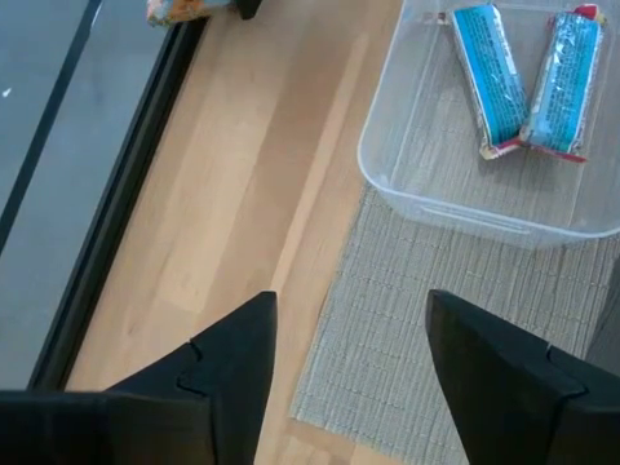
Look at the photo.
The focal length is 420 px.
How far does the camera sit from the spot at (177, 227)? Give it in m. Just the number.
0.351

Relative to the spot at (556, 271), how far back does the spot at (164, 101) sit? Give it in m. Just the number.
0.105

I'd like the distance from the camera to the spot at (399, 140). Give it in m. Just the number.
0.317

